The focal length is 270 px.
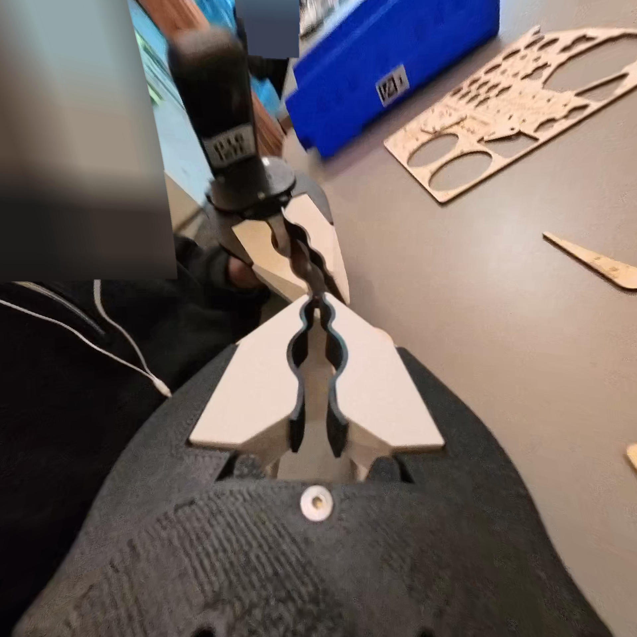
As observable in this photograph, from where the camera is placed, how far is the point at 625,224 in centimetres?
15.2

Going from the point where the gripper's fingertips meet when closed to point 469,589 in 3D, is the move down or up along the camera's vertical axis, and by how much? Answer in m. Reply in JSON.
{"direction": "down", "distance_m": 0.055}

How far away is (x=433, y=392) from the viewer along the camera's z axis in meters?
0.077

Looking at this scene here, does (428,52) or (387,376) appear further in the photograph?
(428,52)

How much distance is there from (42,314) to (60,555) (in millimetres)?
171

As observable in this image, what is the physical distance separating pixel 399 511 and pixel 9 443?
24.8 centimetres

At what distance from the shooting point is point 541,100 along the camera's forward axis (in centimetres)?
23.4

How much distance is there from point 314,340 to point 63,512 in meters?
0.209

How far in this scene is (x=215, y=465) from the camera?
59mm

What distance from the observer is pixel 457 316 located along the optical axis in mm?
181

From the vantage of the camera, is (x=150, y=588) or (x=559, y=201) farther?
(x=559, y=201)

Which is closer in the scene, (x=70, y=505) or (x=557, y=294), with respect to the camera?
(x=557, y=294)

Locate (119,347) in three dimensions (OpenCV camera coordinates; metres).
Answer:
(-0.189, 0.028, 0.255)

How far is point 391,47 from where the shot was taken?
342mm

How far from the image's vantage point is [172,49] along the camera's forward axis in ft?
0.486

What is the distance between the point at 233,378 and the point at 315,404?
13.9cm

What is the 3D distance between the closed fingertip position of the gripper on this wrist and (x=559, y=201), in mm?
179

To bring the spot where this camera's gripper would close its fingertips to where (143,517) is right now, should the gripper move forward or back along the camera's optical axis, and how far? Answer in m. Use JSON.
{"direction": "back", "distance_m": 0.102}

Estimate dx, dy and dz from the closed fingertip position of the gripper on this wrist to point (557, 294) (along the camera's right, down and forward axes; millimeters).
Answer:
(137, 1, 1)

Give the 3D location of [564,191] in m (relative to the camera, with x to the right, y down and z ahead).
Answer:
(0.168, -0.087, 0.183)

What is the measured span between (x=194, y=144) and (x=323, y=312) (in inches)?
201.22

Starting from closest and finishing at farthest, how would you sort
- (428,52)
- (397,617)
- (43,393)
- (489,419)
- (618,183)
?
(397,617) → (489,419) → (618,183) → (43,393) → (428,52)

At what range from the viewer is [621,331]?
129 millimetres

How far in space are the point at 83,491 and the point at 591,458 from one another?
0.968 ft

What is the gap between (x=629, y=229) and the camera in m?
0.150

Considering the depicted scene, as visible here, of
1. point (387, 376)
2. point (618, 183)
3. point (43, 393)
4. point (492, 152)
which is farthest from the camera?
point (492, 152)

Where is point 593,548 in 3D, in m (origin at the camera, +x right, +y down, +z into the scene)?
(0.104, 0.088, 0.101)
